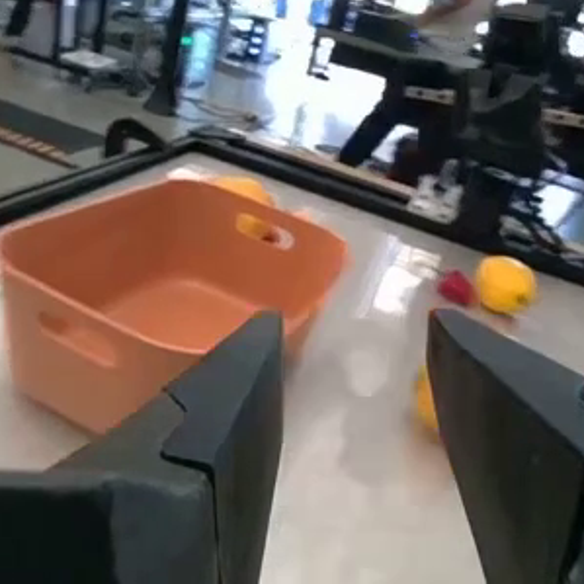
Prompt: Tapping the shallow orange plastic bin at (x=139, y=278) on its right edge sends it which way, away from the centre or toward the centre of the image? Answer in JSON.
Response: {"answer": "away from the centre"}

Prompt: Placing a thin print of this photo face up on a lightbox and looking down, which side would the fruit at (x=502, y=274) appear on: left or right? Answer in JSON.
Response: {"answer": "right"}

